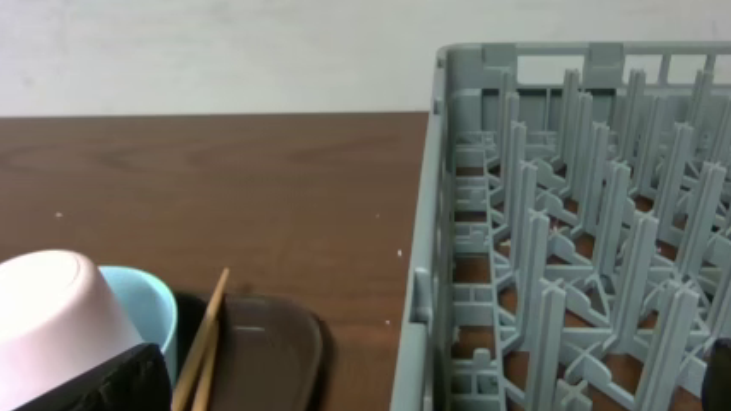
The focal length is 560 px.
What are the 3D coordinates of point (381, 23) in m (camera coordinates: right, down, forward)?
(0.018, -0.188, 0.567)

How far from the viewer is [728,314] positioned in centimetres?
27.6

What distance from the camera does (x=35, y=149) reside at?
0.604 m

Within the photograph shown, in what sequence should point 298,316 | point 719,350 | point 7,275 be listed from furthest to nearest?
point 298,316 > point 7,275 > point 719,350

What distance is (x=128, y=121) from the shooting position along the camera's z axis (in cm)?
64.5

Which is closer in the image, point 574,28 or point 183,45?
point 574,28

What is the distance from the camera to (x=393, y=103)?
2.008 feet

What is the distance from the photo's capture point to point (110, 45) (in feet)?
2.045

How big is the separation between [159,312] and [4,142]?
424 millimetres

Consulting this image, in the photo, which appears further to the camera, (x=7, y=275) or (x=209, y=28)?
(x=209, y=28)

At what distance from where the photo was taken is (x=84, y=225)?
1.540ft

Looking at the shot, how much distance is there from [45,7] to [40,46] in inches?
1.84

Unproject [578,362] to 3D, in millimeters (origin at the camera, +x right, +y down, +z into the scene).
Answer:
(107, 79, 272)

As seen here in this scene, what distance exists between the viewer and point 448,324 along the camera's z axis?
0.291 meters

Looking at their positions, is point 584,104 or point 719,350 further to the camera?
point 584,104

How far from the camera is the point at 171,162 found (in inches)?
21.82

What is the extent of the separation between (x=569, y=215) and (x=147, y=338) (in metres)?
0.289

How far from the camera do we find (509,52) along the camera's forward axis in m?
0.477

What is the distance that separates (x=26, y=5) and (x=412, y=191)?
46.4cm

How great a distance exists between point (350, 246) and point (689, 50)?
1.071 ft

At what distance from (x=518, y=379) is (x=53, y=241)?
36.6 centimetres

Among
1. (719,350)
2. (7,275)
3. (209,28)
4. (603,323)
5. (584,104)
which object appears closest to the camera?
(719,350)

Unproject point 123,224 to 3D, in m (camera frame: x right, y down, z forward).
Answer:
(-0.191, 0.015, 0.465)
